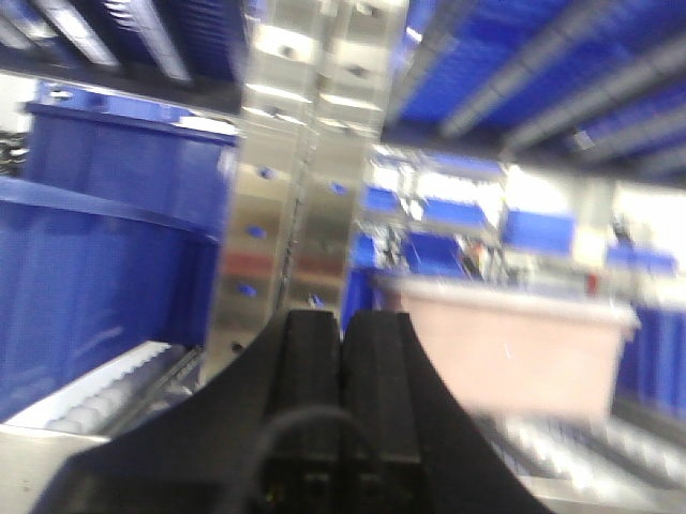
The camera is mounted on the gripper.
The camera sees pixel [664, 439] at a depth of 64.9 cm.
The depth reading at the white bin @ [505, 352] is 60.3 cm.
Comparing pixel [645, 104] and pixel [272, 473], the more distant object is pixel [645, 104].
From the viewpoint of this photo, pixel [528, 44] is 74.8 cm away.
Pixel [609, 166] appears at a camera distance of 119.2 cm.
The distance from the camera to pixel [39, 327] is 37.9 cm.
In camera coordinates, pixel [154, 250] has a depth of 61.9 cm.
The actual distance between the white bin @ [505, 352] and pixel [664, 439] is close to 24.6 cm.
